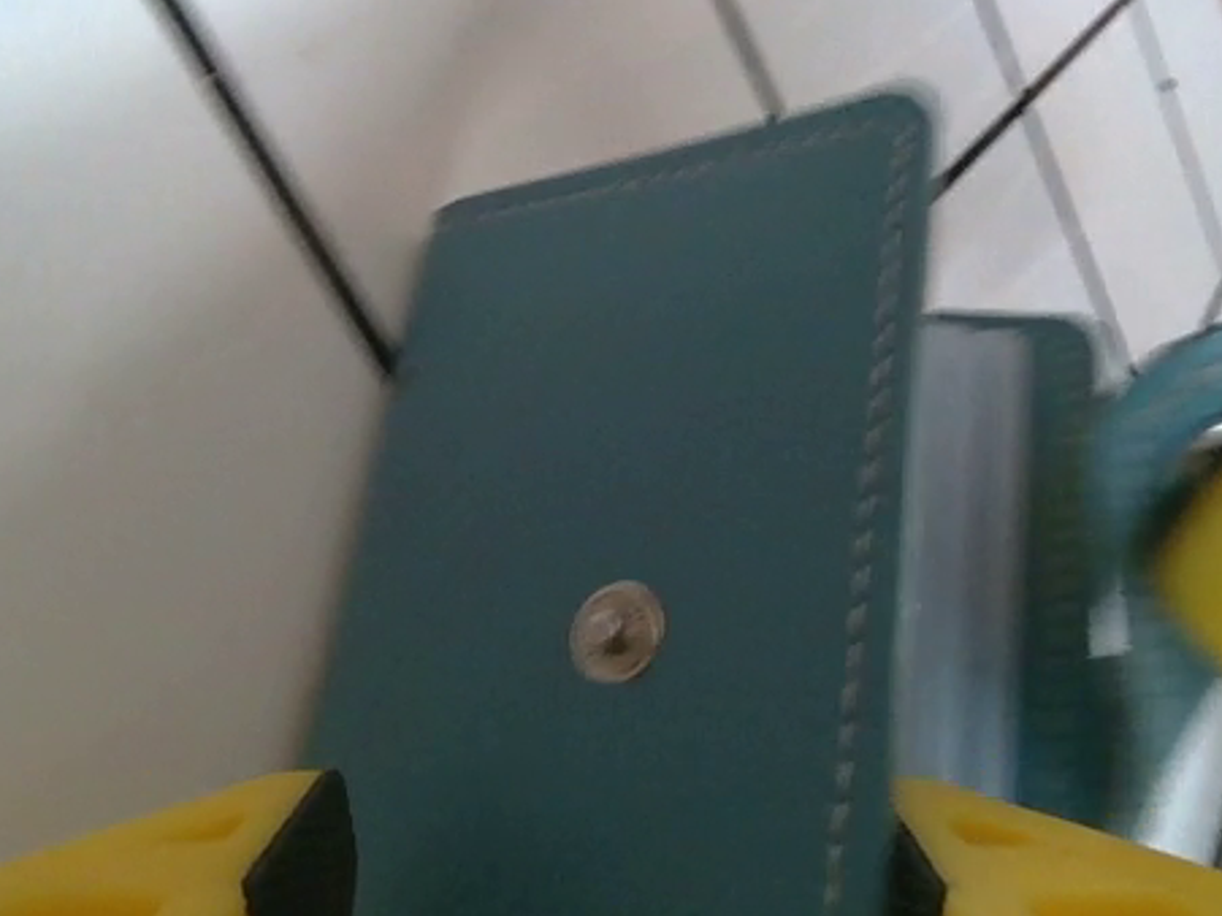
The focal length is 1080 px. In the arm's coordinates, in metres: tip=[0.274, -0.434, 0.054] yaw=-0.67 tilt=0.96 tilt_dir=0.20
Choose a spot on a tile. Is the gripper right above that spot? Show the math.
Tile: pixel (52, 402)
Going straight down, the gripper lands at: (596, 824)
Gap right in the image ≈ -0.036 m
Gap up in the image ≈ 0.039 m
Image right, in the arm's axes = (cos(yaw), sin(yaw)) = (cos(-0.67), sin(-0.67)) = (0.784, -0.621)
Image up, in the arm's axes = (-sin(yaw), cos(yaw)) = (0.621, 0.784)
Move = gap right × image right + gap up × image up = -0.036 × (0.784, -0.621) + 0.039 × (0.621, 0.784) = (-0.004, 0.053) m
Goal = tip + move = (0.274, -0.434) + (-0.004, 0.053) = (0.270, -0.381) m
Length of the move = √((-0.004)² + 0.053²) = 0.053 m
Lined up (within 0.02 m)? 0.053 ≥ 0.02, so no
